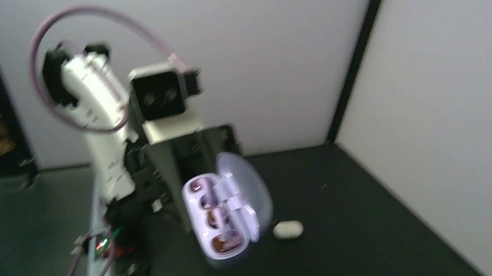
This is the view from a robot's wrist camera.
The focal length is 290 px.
Operator: Find the true width of the case located at (226,196). (Unit: inches) Answer in a sentence.
Robot: The real-world width of the case located at (226,196) is close to 2.0in.
Operator: Depth reading at the lid (inches)? Answer in a sentence.
Robot: The camera is separated from the lid by 6.6in.
